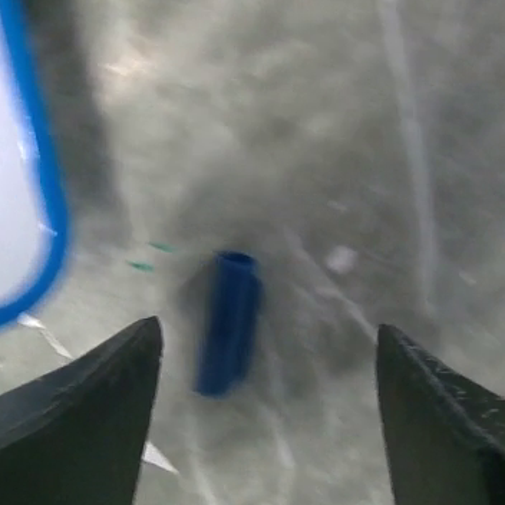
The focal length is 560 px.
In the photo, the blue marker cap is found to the left of the gripper.
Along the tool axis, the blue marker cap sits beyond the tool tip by one centimetre.
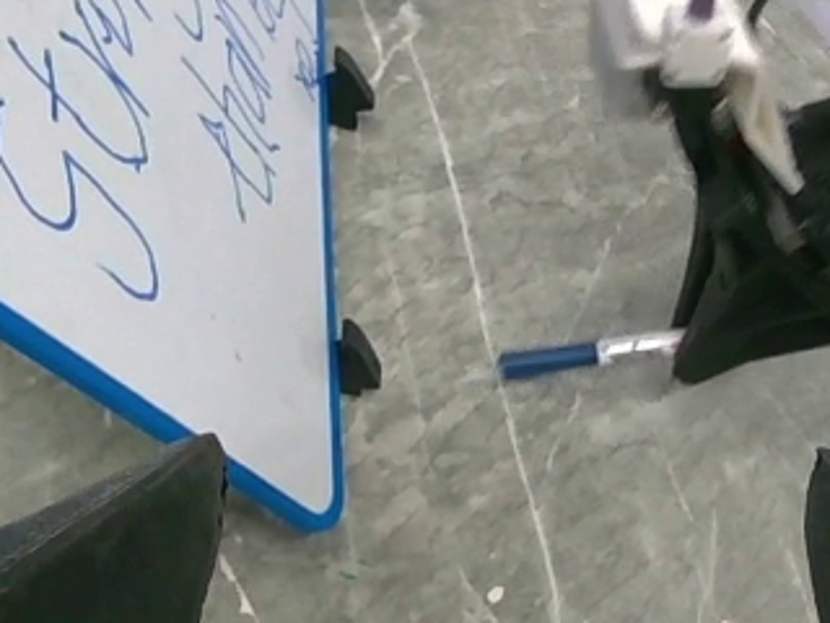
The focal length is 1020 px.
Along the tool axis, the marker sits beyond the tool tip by twenty centimetres.
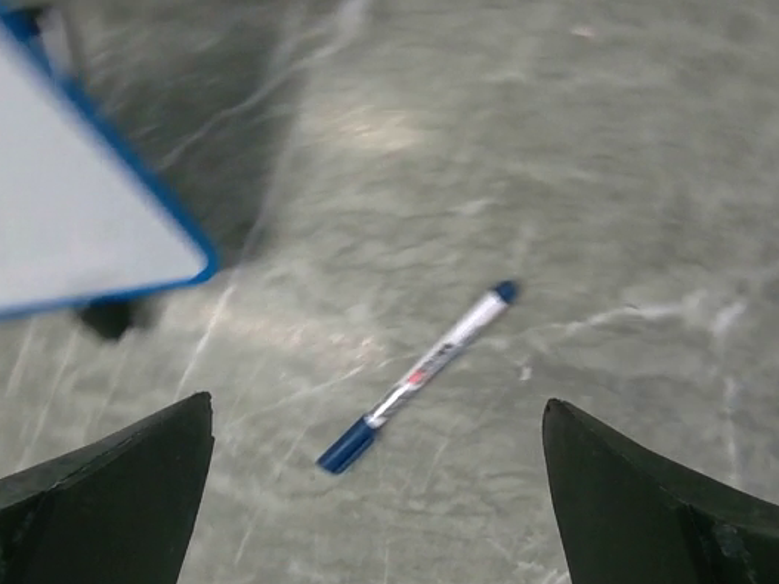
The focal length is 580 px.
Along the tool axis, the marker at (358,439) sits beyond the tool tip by seven centimetres.
